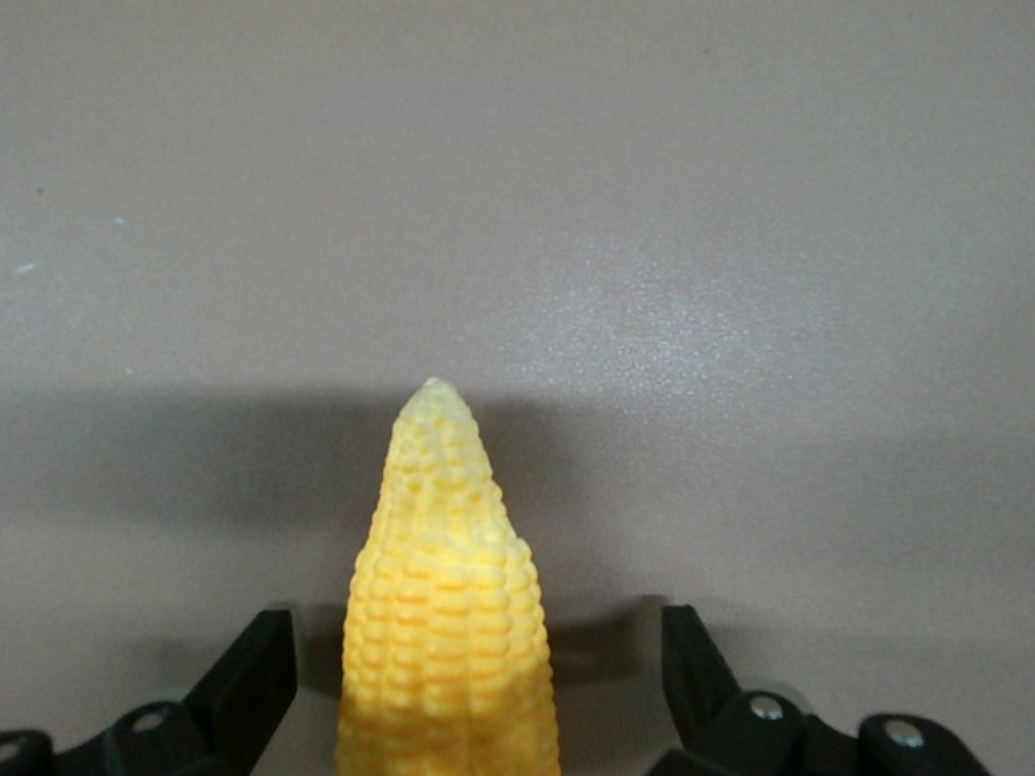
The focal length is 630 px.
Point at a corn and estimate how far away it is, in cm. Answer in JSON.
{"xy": [447, 691], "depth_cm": 11.5}
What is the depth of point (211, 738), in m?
0.111
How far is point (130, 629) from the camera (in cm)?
14.8
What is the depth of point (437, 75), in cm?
15.0
